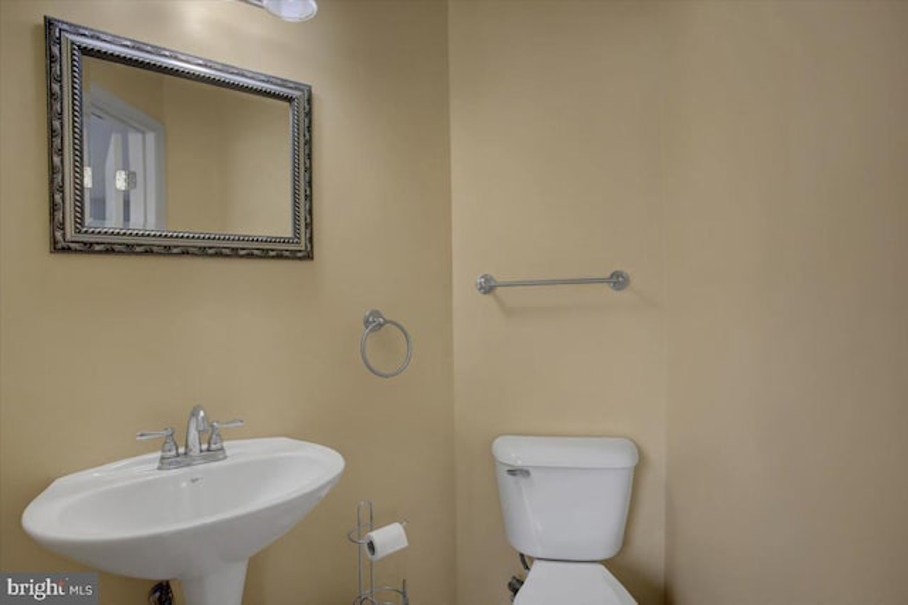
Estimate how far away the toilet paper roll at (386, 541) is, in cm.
147.8
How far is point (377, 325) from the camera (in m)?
1.662
